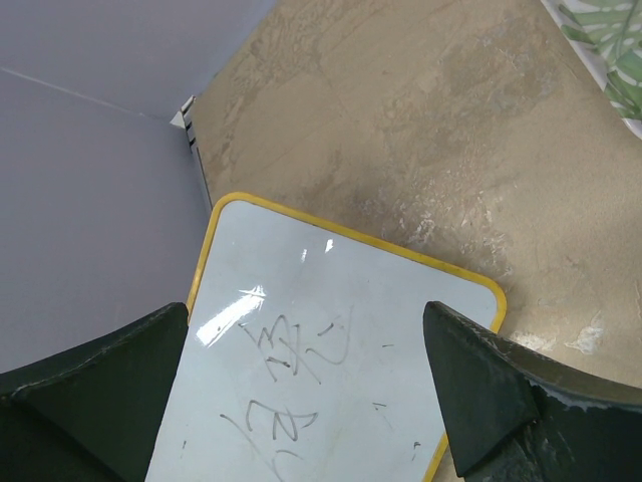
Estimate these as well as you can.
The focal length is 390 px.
> i need the depth for pixel x=253, y=250
(in inches) A rough figure will do.
11 inches
> Report the depth value at pixel x=185, y=149. (in inches) A rough figure will do.
24 inches
> Depth of pixel x=349, y=259 from the viewer, in inches? A rough figure will do.
11 inches
> How far would I have to move to get from pixel x=349, y=320 to pixel x=110, y=34 in a straight line, in inches? A rough figure will do.
18 inches
> Guess how far pixel x=581, y=83 is from the lens. (in inches) A rough figure will do.
10 inches
